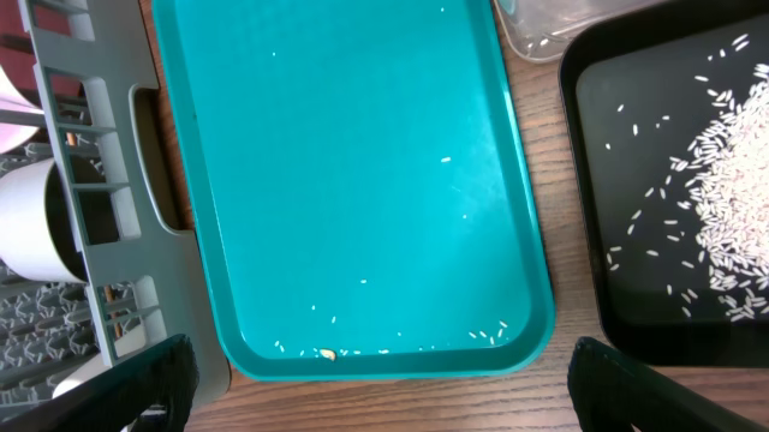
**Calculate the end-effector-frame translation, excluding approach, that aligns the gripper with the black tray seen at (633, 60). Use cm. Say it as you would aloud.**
right fifteen centimetres; up six centimetres

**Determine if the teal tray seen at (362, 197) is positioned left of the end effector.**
yes

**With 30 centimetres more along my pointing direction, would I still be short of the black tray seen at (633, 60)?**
no

